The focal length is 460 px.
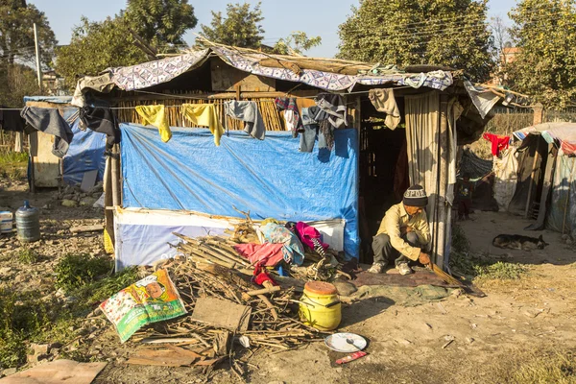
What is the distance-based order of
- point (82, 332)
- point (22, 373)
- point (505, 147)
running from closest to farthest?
point (22, 373)
point (82, 332)
point (505, 147)

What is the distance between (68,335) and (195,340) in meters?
1.69

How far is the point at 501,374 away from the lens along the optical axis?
14.5 feet

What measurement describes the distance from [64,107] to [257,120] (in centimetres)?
1086

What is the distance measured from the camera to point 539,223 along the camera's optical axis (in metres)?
11.9

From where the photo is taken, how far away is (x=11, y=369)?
15.8 feet

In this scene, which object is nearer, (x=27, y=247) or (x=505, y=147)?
(x=27, y=247)

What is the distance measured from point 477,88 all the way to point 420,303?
9.77 ft

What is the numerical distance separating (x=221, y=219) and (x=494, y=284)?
4.28 m

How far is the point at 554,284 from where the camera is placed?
697 cm

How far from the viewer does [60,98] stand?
1506 cm

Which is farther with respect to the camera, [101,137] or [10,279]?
[101,137]

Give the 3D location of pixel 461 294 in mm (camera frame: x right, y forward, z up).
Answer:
(2415, 6402, -1425)

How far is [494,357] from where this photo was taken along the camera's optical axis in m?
4.78

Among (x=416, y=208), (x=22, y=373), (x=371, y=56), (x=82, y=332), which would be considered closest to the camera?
(x=22, y=373)

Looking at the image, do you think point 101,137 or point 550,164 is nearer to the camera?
point 550,164

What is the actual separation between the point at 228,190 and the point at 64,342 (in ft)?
10.5

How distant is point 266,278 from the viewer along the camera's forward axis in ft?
18.6

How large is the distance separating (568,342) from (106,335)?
526 cm

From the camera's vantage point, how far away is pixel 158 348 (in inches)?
193

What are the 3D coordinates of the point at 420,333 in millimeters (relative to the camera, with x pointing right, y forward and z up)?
(1536, 5344, -1647)

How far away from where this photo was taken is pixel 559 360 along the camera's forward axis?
14.9 feet

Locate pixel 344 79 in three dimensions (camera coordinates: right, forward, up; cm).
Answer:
(77, 631, 155)
